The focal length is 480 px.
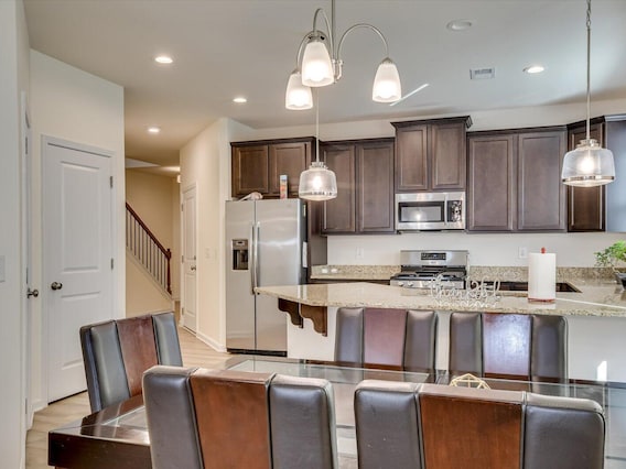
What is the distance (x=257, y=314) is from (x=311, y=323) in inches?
82.3

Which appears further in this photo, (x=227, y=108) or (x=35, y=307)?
(x=227, y=108)

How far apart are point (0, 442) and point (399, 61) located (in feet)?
11.6

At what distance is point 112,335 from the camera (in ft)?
5.61

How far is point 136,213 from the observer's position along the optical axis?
9.20 m

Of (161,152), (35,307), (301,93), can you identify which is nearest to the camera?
(301,93)

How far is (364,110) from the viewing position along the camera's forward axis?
5.22m

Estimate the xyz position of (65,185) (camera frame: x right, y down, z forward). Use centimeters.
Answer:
(-197, -39, 387)

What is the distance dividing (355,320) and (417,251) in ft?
11.1

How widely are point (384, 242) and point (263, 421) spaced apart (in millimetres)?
4780

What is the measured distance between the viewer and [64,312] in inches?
152

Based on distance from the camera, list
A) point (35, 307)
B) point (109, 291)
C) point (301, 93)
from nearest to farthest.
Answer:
point (301, 93)
point (35, 307)
point (109, 291)

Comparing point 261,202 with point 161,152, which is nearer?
point 261,202

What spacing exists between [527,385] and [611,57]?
3.14m

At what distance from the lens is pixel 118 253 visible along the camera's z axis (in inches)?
171

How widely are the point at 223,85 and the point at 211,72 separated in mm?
333

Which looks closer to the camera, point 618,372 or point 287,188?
point 618,372

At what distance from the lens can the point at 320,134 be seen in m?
5.89

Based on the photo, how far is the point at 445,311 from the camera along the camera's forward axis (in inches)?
103

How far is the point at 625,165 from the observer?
14.3 ft

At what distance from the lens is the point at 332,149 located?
5.49 m

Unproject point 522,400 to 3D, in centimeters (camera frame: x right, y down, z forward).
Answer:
(35, 27, 78)

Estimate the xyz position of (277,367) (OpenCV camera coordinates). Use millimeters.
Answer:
(-152, 565, 2041)
